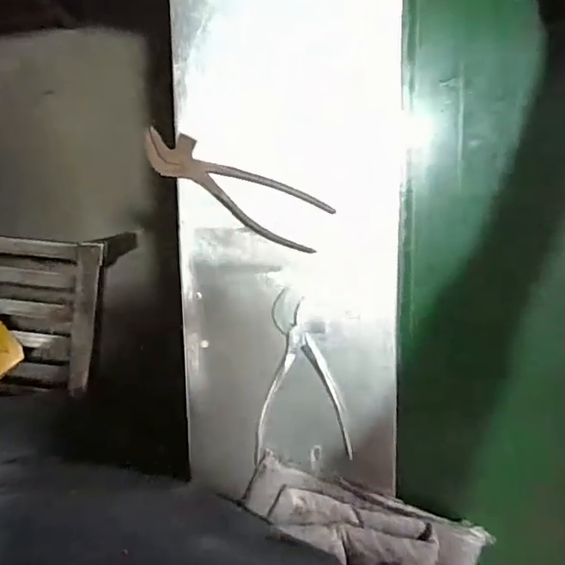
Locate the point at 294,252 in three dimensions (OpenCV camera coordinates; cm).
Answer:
(1.2, -3.1, 57.9)

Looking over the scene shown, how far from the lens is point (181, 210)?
56.6 centimetres

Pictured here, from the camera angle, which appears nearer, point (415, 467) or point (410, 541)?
point (410, 541)

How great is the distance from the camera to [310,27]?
1.848 ft

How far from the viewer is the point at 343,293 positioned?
1.902ft

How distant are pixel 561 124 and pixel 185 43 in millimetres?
405

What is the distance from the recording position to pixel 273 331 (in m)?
0.588

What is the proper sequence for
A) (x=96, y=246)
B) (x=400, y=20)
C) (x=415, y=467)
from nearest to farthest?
(x=400, y=20)
(x=415, y=467)
(x=96, y=246)

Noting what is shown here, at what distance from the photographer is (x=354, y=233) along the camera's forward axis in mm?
573

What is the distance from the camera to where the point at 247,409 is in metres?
0.598

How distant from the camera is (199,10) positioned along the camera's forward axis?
546mm

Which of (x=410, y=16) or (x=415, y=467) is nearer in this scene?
(x=410, y=16)

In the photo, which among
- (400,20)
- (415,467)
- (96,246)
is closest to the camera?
(400,20)

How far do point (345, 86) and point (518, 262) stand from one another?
0.929 ft

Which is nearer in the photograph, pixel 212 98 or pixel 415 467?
pixel 212 98

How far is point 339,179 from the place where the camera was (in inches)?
22.56

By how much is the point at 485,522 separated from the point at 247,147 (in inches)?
19.37

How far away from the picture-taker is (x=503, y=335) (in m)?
0.667

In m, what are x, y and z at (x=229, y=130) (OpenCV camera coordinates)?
(-0.052, -0.150, 0.566)

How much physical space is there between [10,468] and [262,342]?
34.1 centimetres

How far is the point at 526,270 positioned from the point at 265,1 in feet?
1.324

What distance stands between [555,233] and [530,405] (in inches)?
7.70

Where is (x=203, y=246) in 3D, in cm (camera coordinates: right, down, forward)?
(-8.0, -3.6, 57.2)
